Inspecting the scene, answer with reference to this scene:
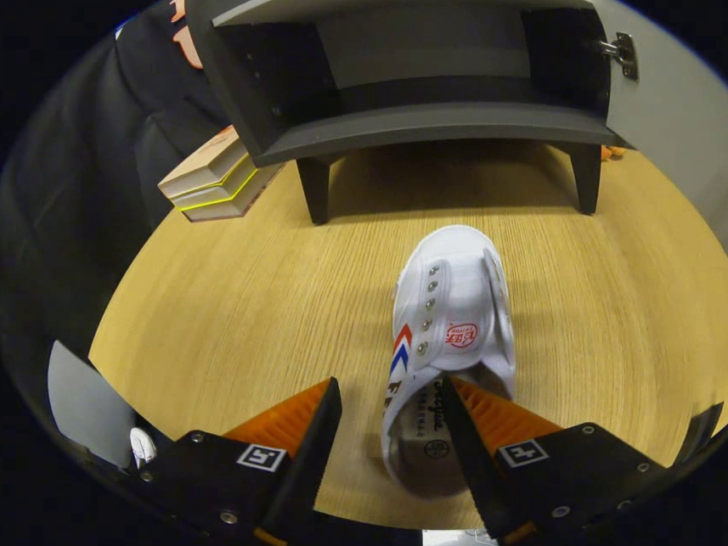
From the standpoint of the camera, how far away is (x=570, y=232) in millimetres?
227

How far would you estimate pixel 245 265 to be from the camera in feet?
1.00

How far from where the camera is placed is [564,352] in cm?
16.6

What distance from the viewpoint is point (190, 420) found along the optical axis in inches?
8.03

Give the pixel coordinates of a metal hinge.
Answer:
[620,52]

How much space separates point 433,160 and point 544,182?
150mm

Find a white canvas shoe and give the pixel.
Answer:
(455,294)

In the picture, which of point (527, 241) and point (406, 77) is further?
point (406, 77)

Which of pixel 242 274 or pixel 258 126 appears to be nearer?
pixel 258 126

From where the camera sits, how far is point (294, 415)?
10.8 cm

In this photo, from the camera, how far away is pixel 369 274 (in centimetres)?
25.3

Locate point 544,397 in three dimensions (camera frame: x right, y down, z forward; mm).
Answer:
(128, 106, 152)

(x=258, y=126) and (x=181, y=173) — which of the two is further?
(x=181, y=173)

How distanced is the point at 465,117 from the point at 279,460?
0.869 feet

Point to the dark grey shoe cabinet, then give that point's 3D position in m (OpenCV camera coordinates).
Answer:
(434, 123), at (0.052, -0.133, 0.182)

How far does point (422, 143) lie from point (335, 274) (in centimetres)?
26.4

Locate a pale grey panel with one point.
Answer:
(86, 405)

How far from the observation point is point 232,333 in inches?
9.96

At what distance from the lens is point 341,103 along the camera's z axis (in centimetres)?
28.1

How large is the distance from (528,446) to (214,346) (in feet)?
0.92

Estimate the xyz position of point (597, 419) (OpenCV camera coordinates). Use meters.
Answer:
(0.170, 0.130, 0.121)
